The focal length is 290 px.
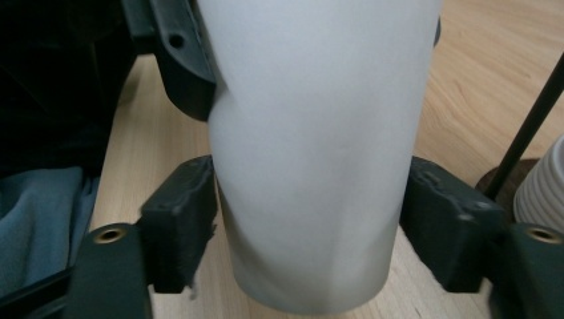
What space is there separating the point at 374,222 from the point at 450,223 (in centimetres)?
1.7

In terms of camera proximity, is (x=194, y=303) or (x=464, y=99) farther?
(x=464, y=99)

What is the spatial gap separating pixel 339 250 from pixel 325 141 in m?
0.03

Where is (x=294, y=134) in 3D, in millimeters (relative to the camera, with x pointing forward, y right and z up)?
(61, 3, 5)

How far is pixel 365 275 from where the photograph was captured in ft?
0.26

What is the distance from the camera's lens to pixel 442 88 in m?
0.27

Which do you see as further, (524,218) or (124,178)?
(124,178)

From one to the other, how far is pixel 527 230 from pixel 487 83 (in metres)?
0.27

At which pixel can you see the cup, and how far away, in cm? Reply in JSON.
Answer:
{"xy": [313, 153], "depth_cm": 6.2}

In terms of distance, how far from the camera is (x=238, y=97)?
62mm

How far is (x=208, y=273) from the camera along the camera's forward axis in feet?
0.63

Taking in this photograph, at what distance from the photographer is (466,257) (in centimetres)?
6.6

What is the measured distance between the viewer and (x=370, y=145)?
0.207ft

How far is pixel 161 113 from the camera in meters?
0.32

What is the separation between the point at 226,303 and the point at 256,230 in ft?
0.41

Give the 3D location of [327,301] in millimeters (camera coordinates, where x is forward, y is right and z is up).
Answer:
(81, 13, -40)

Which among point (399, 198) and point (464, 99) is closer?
point (399, 198)

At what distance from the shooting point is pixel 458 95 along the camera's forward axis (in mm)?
265
